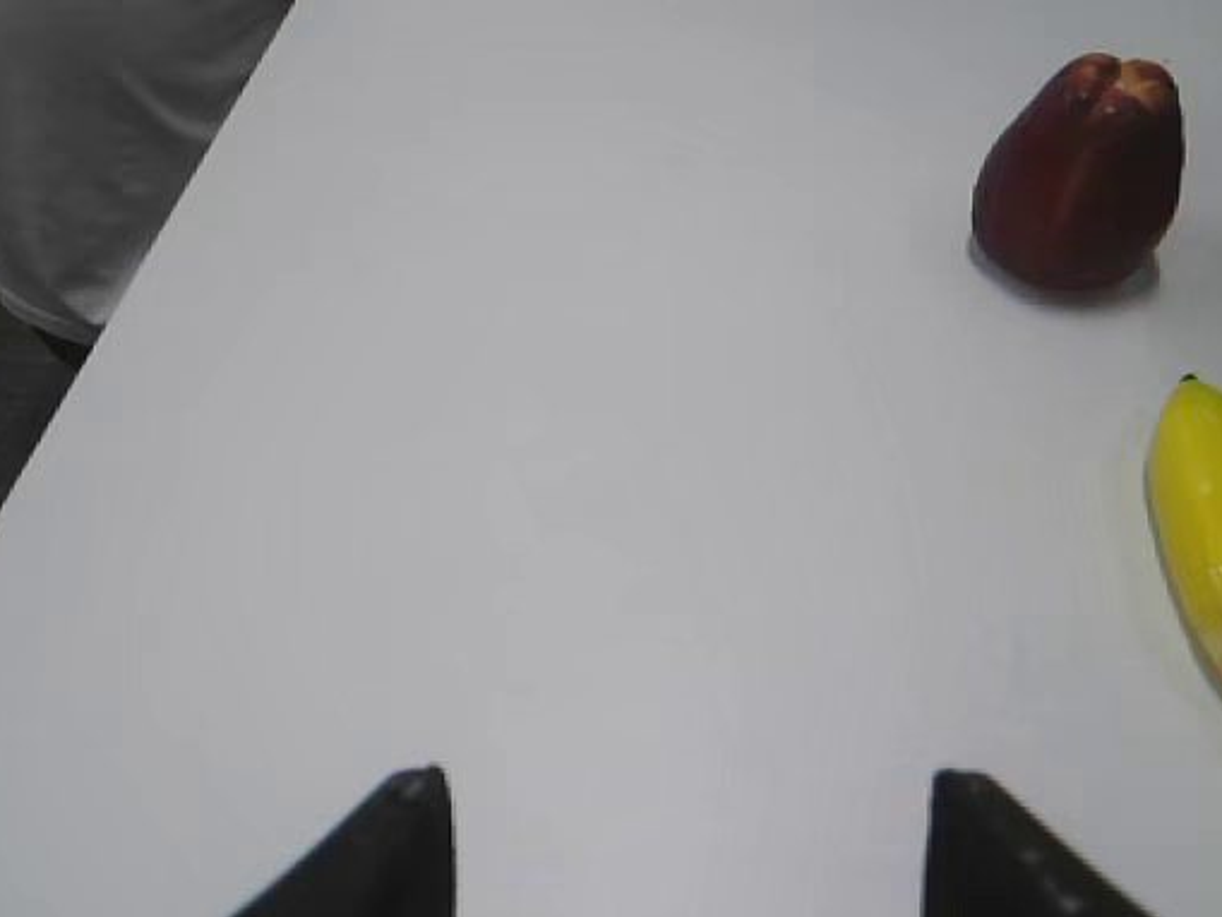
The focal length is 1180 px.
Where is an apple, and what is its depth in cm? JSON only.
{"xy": [1081, 171], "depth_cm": 38.7}
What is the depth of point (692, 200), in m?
0.451
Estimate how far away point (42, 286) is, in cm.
82.8
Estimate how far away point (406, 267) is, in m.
0.426
